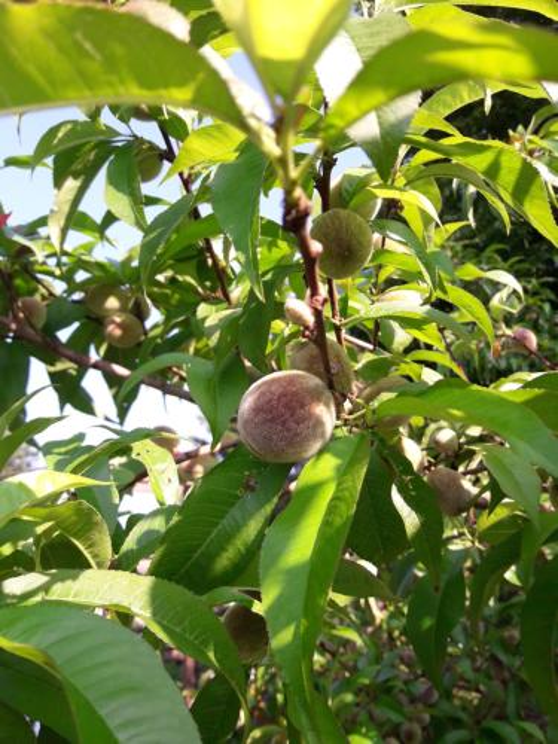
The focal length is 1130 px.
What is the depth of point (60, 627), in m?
0.35
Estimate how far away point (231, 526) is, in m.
0.47
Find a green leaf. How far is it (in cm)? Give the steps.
Position in the image: (308, 564)
Endpoints: (296, 725), (332, 442)
Apparent size = sqrt((332 - 296)**2 + (725 - 442)**2) = 285 px
Physical size ~ 9.8 cm
Distance = focal length * physical size / apparent size = 1130 * 9.8 / 285 = 38.9 cm
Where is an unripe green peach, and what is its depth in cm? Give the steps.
Position in the image: (286, 417)
Endpoints: (240, 438), (332, 396)
Apparent size = sqrt((332 - 240)**2 + (438 - 396)**2) = 101 px
Physical size ~ 4.0 cm
Distance = focal length * physical size / apparent size = 1130 * 4.0 / 101 = 44.8 cm
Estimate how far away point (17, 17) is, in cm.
29.1
